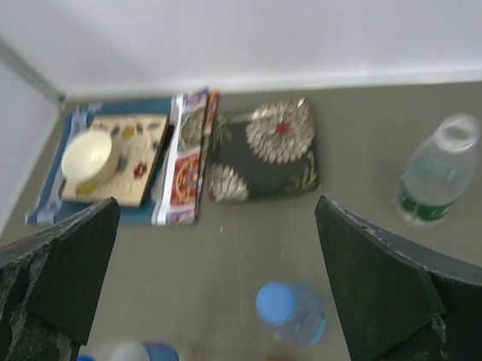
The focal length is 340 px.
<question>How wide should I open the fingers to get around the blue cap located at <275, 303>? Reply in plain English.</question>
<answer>A grasp on the blue cap located at <275, 303> requires a jaw opening of about 3.3cm.</answer>
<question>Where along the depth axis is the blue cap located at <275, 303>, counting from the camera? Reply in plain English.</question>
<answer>The blue cap located at <275, 303> has a depth from the camera of 28.5cm.</answer>
